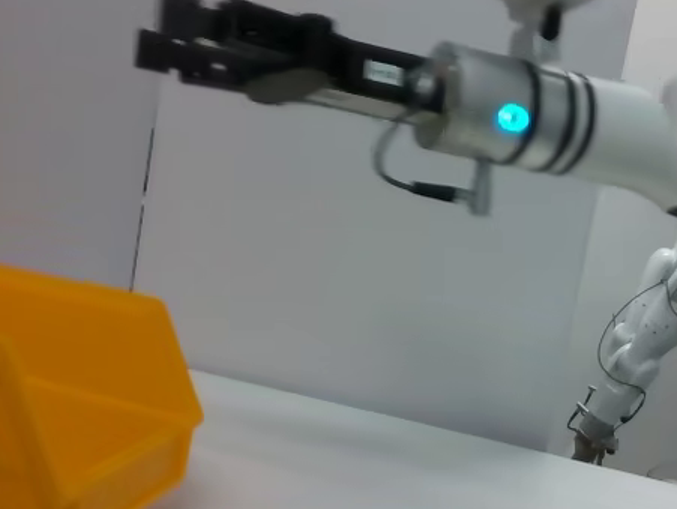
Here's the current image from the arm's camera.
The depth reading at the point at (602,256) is two hundred fifty-five centimetres.
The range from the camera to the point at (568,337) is seventy-nine centimetres.
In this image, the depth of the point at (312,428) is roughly seventy-three centimetres.
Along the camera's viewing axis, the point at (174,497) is fifty-five centimetres out.
